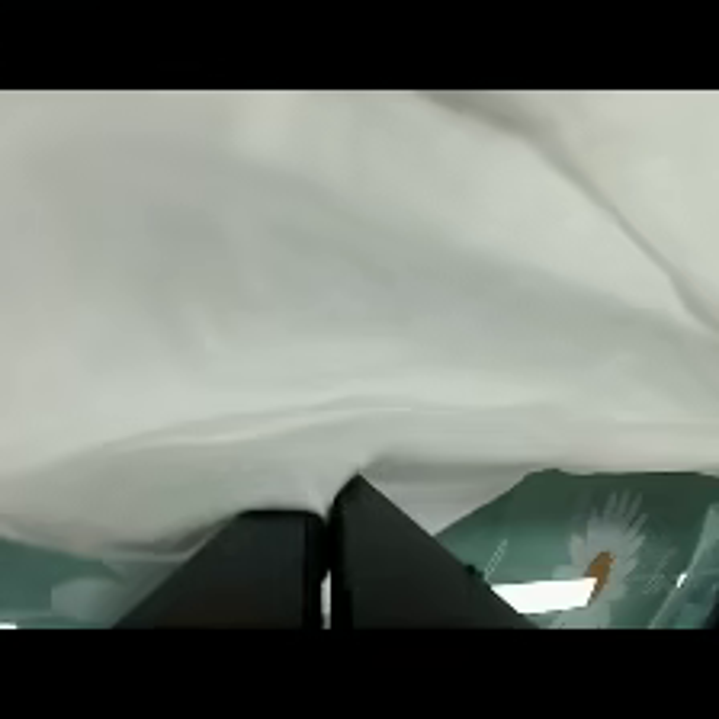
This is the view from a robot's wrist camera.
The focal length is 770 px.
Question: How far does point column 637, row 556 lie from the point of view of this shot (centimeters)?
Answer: 53.0 cm

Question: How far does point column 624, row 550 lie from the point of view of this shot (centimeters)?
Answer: 51.0 cm

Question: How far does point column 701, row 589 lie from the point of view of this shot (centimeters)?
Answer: 65.5 cm

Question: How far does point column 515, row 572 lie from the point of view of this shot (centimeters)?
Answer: 41.1 cm

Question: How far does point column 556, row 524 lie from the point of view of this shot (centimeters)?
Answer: 43.0 cm

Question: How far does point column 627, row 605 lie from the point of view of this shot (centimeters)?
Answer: 54.6 cm

